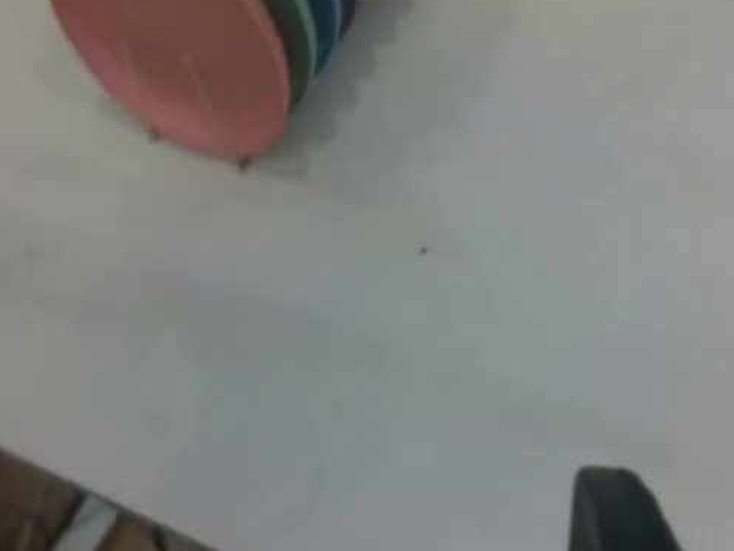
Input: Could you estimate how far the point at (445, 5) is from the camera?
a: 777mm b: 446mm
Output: a
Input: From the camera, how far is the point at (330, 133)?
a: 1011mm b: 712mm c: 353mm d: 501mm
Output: b
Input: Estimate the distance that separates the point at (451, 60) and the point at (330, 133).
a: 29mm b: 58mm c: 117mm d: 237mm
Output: c
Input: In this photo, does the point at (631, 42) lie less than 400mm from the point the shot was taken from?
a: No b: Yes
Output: a
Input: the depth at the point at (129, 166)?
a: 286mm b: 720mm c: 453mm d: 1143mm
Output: b
